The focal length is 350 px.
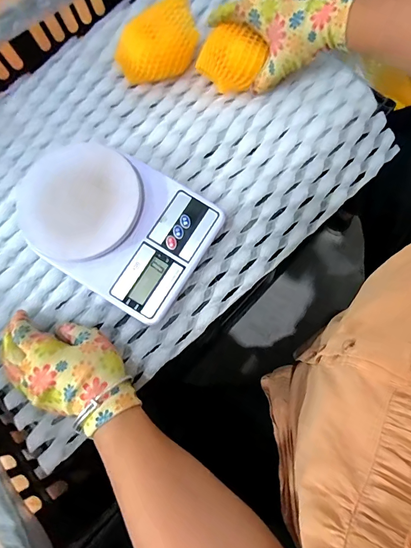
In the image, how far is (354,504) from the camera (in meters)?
0.18

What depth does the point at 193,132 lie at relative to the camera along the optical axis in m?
0.44

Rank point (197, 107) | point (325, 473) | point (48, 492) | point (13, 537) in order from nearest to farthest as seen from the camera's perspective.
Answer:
point (325, 473)
point (13, 537)
point (48, 492)
point (197, 107)

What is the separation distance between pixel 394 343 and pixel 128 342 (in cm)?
26.5

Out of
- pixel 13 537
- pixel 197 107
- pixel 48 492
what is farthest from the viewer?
pixel 197 107

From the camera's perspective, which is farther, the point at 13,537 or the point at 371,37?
the point at 371,37

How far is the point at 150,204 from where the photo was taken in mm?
388

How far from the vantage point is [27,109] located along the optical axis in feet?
1.54

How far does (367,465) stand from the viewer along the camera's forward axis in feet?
0.65

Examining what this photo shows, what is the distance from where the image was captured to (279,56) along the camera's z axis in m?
0.39

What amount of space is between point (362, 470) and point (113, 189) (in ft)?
1.11

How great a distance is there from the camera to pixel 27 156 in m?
0.45

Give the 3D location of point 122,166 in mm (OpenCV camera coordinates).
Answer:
(-92, -121, 393)

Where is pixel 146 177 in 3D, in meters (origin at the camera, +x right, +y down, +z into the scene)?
(-0.066, -0.110, 0.396)

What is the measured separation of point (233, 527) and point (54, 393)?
0.19m

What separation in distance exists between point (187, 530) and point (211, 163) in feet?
1.22

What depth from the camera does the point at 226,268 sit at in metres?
0.40

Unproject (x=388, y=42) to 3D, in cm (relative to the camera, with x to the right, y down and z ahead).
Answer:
(18.5, -23.3, 33.1)

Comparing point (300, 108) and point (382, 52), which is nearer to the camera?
point (382, 52)

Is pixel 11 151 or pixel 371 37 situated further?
pixel 11 151

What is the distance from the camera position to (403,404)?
0.21 m

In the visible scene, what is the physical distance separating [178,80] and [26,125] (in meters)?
0.21

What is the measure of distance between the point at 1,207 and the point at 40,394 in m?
0.24
